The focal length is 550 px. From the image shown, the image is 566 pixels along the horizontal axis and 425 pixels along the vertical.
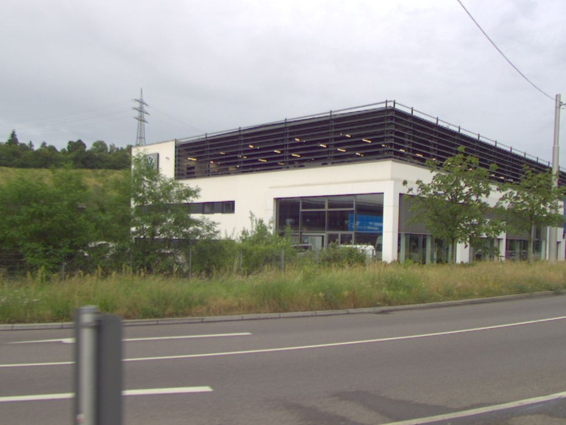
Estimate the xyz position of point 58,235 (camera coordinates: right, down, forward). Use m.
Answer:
(-8.11, 0.78, 19.00)

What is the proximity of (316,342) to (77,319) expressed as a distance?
597cm

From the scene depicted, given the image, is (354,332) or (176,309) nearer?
(354,332)

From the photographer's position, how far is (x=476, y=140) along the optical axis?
189ft

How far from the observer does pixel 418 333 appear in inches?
432

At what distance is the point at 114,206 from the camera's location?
22201mm

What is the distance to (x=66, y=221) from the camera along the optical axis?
18.5 metres

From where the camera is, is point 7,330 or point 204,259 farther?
point 204,259

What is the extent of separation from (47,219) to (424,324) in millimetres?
13593

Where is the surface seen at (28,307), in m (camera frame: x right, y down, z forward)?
(-6.06, 2.16, 12.40)

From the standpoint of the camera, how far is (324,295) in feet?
50.3

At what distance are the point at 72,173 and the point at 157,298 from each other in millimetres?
8549

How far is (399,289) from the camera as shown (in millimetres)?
17239

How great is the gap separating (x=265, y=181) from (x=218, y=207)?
22.6ft

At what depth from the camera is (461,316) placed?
1431cm

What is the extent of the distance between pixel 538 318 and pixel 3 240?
59.3 feet

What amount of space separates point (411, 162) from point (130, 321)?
3711 cm

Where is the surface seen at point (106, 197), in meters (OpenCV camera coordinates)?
(-6.61, -0.53, 20.04)

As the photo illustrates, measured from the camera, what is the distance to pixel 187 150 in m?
63.0

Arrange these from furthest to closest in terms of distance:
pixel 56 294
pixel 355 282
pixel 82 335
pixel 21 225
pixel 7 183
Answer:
1. pixel 7 183
2. pixel 21 225
3. pixel 355 282
4. pixel 56 294
5. pixel 82 335

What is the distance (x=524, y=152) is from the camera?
67668mm

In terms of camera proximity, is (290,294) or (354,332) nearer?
(354,332)

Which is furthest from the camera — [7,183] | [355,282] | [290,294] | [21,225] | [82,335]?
[7,183]
